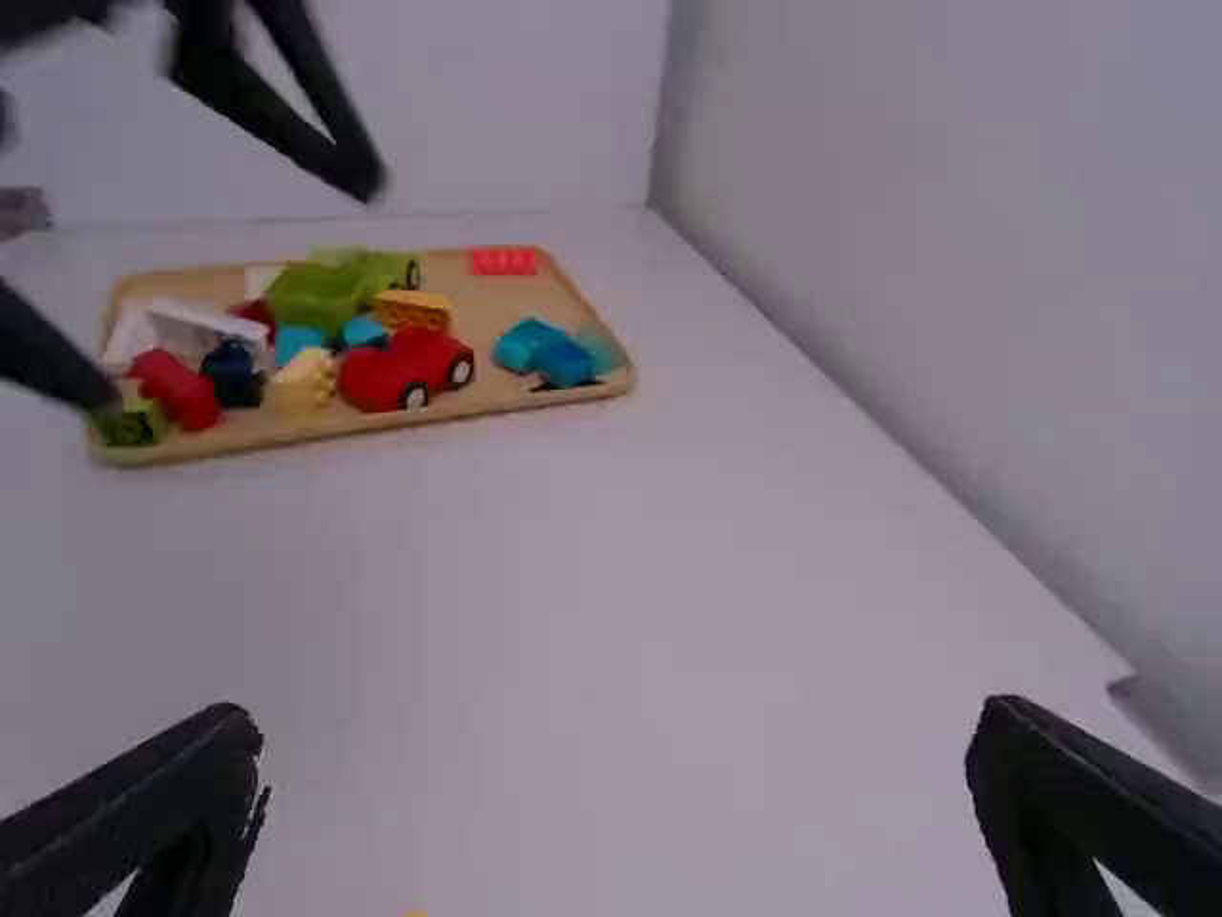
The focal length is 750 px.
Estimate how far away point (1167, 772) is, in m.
0.37
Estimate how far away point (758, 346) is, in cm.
66.7
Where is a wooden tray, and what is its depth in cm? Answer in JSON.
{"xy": [489, 304], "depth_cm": 67.0}
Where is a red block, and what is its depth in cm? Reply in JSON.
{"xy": [188, 396], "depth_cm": 47.3}
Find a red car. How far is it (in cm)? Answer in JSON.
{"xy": [426, 363], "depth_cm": 53.4}
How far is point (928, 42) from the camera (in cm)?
51.8
